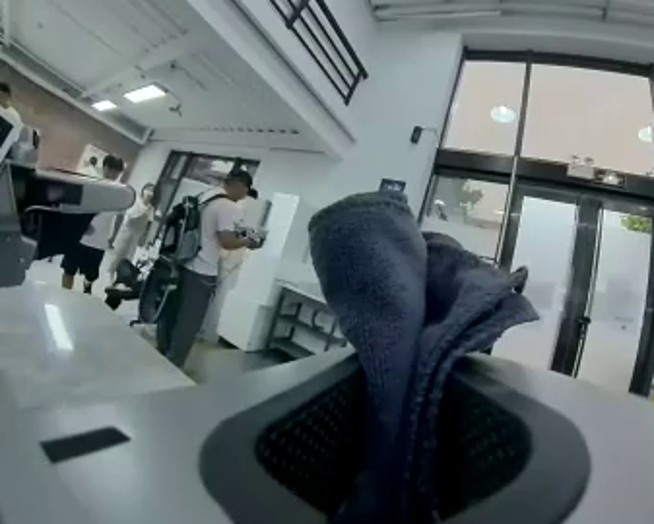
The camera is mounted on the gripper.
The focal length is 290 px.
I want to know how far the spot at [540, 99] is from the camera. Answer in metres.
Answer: I'd say 2.406 metres.
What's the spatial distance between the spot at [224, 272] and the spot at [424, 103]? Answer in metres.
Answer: My estimate is 2.944 metres.
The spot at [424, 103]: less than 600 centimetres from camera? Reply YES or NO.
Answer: YES.
